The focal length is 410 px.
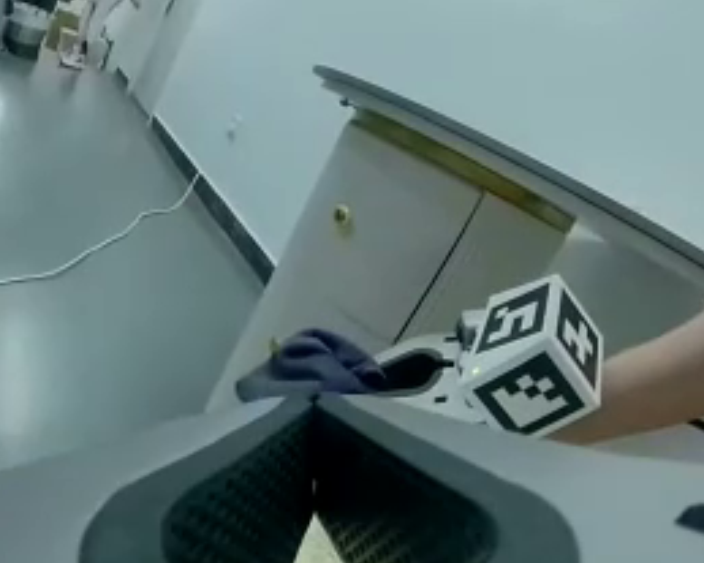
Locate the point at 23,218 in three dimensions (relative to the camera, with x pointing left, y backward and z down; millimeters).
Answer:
(998, -1019, -153)

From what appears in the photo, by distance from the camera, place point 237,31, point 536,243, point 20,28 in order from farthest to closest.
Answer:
point 20,28 > point 237,31 > point 536,243

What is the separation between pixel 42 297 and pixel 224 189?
1.08 m

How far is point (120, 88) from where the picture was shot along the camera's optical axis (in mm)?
3083

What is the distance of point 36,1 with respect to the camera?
2299 millimetres

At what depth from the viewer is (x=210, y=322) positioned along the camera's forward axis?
1.16 metres

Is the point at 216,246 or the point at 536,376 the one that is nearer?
the point at 536,376

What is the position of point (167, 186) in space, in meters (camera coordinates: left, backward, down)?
(0.888, -1.809, -0.439)

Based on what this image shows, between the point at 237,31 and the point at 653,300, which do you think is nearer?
the point at 653,300

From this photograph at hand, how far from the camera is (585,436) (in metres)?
0.28

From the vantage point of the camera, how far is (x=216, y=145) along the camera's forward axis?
1.90m

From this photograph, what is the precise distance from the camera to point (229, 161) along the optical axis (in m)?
1.79

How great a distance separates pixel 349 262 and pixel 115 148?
76.17 inches

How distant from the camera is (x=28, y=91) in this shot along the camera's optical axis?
1861mm

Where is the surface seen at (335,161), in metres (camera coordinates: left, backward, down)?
(0.022, -0.572, -0.172)

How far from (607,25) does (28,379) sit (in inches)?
57.66

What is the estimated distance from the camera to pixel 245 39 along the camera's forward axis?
5.969 feet

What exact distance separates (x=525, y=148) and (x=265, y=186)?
3.380ft

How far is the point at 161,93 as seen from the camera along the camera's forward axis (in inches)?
99.69

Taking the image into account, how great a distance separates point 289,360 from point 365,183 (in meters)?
0.26

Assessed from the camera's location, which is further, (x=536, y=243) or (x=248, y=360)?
(x=248, y=360)

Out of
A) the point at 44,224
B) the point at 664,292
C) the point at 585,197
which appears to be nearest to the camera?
the point at 585,197

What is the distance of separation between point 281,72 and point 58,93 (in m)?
1.73
